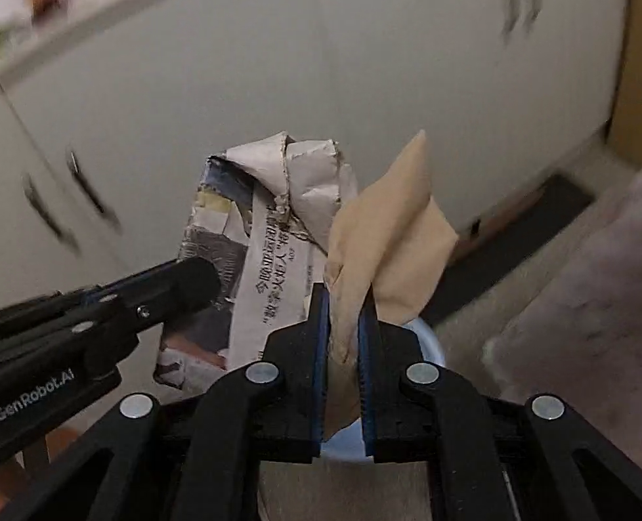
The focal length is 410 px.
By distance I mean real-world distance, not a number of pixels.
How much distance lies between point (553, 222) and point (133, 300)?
105.0 cm

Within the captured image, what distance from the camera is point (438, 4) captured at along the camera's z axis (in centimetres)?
48.7

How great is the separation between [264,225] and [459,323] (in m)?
0.759

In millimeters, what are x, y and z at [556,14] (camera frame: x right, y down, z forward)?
(473, -473, 598)

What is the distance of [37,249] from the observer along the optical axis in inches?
17.98

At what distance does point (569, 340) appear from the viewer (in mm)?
283

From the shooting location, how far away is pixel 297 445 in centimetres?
7.0

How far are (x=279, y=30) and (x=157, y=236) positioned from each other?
0.323 meters

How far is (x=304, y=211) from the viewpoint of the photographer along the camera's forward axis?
18.7 centimetres

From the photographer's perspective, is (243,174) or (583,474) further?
(243,174)

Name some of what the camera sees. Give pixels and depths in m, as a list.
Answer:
- tan paper scrap [392, 242]: 0.120 m

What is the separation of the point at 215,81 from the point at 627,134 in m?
1.162

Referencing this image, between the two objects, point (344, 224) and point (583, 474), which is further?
point (344, 224)

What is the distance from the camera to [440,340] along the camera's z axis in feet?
2.759

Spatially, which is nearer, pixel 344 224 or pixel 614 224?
pixel 344 224

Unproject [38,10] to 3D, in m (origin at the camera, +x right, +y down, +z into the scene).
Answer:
(-0.506, -0.402, 0.474)

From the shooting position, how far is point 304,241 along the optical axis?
0.206m

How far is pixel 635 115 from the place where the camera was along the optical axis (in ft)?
2.802
